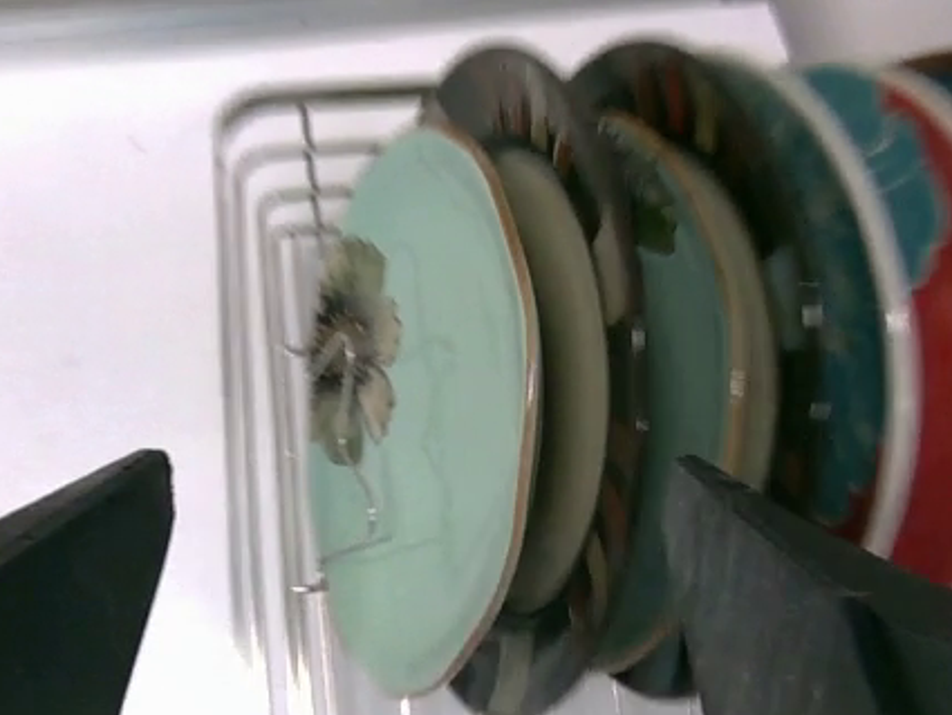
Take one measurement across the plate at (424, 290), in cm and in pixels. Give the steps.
Physical span: about 18.5 cm
Edge pixels: (417, 692), (428, 129)
Span in pixels = sqrt((428 - 417)^2 + (692 - 129)^2) = 563 px
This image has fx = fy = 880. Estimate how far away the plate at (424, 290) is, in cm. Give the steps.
Distance = focal length * physical span / span in pixels = 880 * 18.5 / 563 = 28.9 cm
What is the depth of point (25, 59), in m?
0.475
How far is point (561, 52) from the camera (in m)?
0.508
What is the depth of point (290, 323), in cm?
43.6
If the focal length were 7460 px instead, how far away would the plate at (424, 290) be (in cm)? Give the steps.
Distance = focal length * physical span / span in pixels = 7460 * 18.5 / 563 = 245.1 cm
